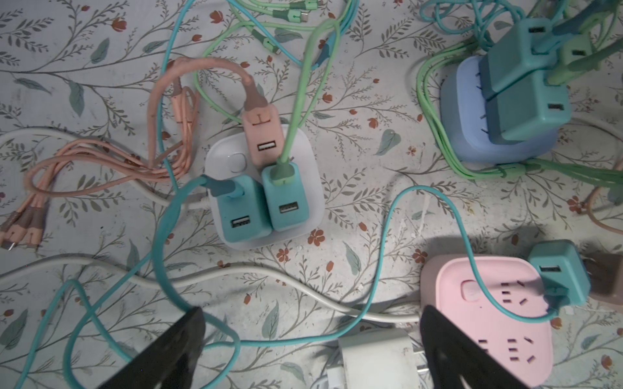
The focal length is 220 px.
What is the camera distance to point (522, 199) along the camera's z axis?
0.232 metres

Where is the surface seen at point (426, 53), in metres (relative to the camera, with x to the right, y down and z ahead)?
(0.133, -0.152, 0.253)

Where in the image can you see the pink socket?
(485, 323)

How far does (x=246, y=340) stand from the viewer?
0.202 m

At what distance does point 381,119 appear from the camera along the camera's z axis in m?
0.239

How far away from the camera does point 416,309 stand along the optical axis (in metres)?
0.212

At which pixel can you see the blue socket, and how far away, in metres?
(472,135), 0.208 metres

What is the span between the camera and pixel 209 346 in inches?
7.77

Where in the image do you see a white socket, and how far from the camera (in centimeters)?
(311, 188), 19.4 centimeters

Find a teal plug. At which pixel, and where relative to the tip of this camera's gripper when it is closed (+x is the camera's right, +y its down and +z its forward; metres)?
(560, 276), offset (0.210, 0.013, 0.089)

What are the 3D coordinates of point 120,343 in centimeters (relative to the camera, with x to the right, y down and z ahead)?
(-17.2, 12.6, 19.7)

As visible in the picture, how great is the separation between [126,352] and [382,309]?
226 mm

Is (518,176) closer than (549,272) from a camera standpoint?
No

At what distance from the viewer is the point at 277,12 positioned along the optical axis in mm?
246

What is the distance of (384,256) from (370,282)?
2.8cm

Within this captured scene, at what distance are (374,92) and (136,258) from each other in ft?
0.946

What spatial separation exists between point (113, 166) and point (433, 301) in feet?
1.037

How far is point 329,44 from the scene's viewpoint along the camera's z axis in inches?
9.15

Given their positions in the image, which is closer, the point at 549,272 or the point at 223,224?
the point at 223,224

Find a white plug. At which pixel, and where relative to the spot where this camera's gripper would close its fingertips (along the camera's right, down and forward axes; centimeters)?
(377, 357), offset (5.4, 7.2, 8.2)

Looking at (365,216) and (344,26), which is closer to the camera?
(365,216)

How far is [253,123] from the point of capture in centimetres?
14.8
